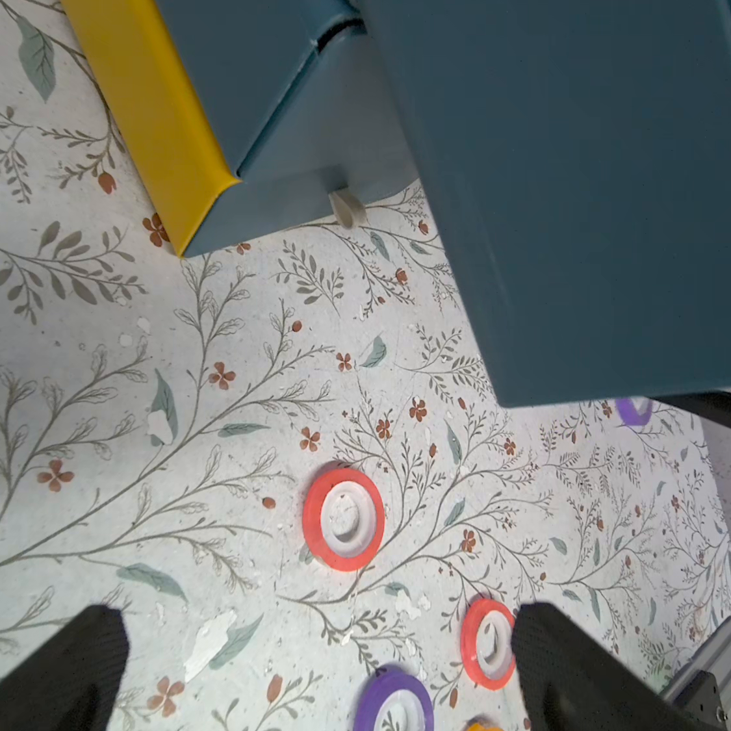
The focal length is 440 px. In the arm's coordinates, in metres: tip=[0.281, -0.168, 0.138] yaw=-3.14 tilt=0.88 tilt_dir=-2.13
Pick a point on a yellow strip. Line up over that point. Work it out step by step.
Yellow strip: pixel (116, 21)
Spot straight below the gripper: (173, 556)
Offset right in the picture ≈ -0.054 m
Offset up in the picture ≈ 0.206 m
Picture right, in the arm's axes = (cos(yaw), sin(yaw)) = (cos(-3.14), sin(-3.14)) = (-1.000, -0.002)
Picture up, in the arm's axes = (-sin(yaw), cos(yaw)) = (0.002, -1.000)
Move = offset right * picture right + offset up * picture up = -0.054 * (-1.000, -0.002) + 0.206 * (0.002, -1.000) = (0.054, -0.206) m
New position = tip + move = (0.281, -0.168) + (0.054, -0.206) = (0.335, -0.374) m
Distance to move = sqrt(0.054^2 + (-0.206)^2) = 0.213 m
Lined up before moving (within 0.02 m)? 0.213 >= 0.02, so no
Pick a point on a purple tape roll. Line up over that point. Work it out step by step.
Purple tape roll: pixel (393, 682)
Spot straight below the gripper: (173, 556)
Offset right in the picture ≈ 0.130 m
Offset up in the picture ≈ -0.073 m
Picture right, in the arm's axes = (cos(yaw), sin(yaw)) = (cos(-3.14), sin(-3.14)) = (-1.000, -0.002)
Picture up, in the arm's axes = (-sin(yaw), cos(yaw)) = (0.002, -1.000)
Move = offset right * picture right + offset up * picture up = 0.130 * (-1.000, -0.002) + (-0.073) * (0.002, -1.000) = (-0.130, 0.073) m
New position = tip + move = (0.281, -0.168) + (-0.130, 0.073) = (0.151, -0.095) m
Distance to move = sqrt((-0.130)^2 + 0.073^2) = 0.149 m
Lined up before moving (within 0.02 m)? 0.149 >= 0.02, so no
